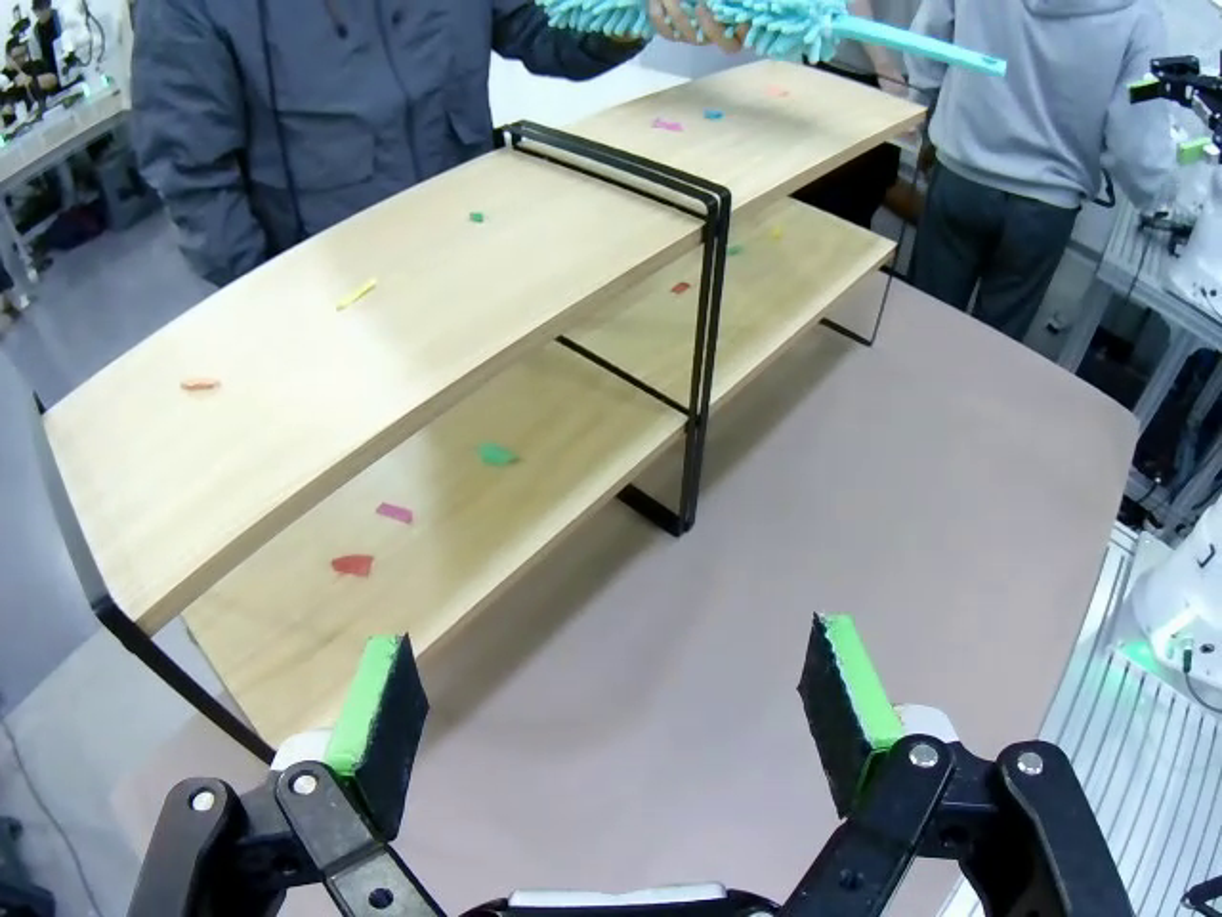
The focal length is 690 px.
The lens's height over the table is 56 cm.
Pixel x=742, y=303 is 16 cm above the table.
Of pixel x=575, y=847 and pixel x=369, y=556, pixel x=369, y=556 is higher.
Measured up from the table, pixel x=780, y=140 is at 34 cm.
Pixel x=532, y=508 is 16 cm above the table.
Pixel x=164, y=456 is 34 cm above the table.
